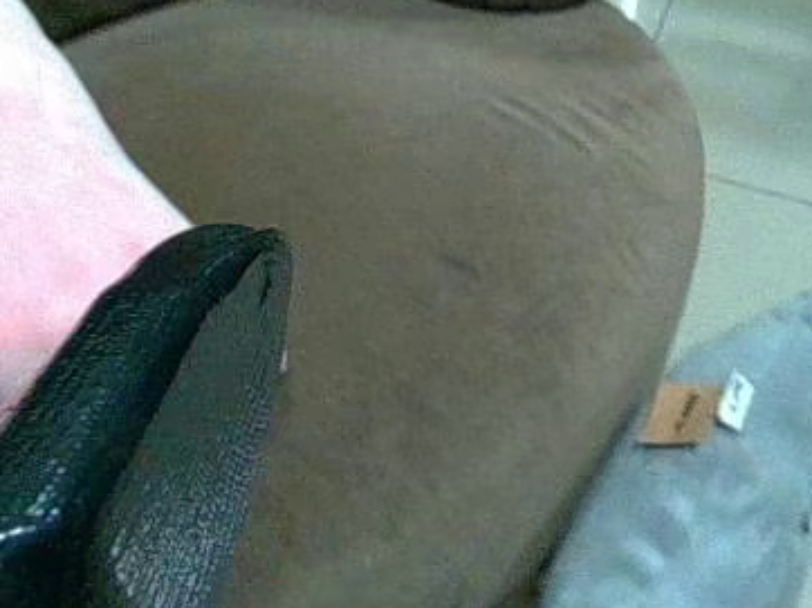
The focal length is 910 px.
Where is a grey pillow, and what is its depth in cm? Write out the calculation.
Position in the image: (691, 514)
Edge pixels: (607, 466), (805, 572)
Size in pixels = sqrt((805 - 607)**2 + (572 - 466)**2) = 225 px
Real size ~ 11.3 cm
Distance = focal length * real size / size in pixels = 910 * 11.3 / 225 = 45.7 cm
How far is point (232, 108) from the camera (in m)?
0.62
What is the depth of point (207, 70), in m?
0.65
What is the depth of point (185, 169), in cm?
57.6
